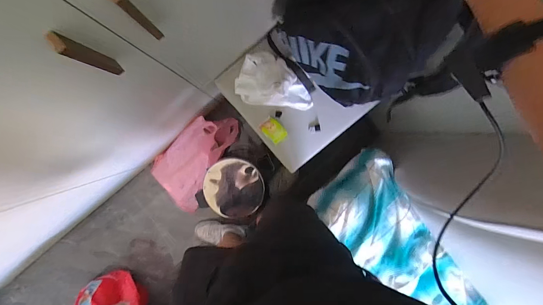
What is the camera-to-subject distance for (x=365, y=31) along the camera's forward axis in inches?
19.08

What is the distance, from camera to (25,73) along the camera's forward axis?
51.7 cm

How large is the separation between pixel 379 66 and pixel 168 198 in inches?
39.98

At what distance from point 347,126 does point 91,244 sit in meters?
1.159

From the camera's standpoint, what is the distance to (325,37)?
0.540 metres

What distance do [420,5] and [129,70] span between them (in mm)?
644

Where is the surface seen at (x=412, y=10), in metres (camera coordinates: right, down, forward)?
(0.219, -0.221, 0.434)

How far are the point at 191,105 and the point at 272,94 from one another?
0.917 feet

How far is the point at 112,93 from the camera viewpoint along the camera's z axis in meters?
0.710

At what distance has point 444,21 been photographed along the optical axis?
1.388 feet

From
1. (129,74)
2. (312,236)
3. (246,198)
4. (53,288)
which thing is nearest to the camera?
(312,236)

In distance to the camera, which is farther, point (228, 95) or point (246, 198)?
point (246, 198)

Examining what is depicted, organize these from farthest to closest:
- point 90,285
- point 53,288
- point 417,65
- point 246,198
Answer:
1. point 53,288
2. point 90,285
3. point 246,198
4. point 417,65

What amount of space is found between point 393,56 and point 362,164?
45.8 cm

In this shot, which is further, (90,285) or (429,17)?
(90,285)

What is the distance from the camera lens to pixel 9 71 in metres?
0.490

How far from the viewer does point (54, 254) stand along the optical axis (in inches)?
46.17

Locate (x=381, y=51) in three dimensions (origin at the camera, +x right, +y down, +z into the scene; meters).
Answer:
(0.193, -0.177, 0.490)

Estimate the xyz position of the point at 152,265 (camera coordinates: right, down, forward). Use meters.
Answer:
(-0.521, 0.497, 1.230)

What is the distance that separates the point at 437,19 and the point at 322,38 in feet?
0.649

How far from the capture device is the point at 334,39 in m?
0.531

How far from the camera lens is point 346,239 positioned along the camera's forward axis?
2.628 ft

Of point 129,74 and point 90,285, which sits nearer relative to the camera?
point 129,74
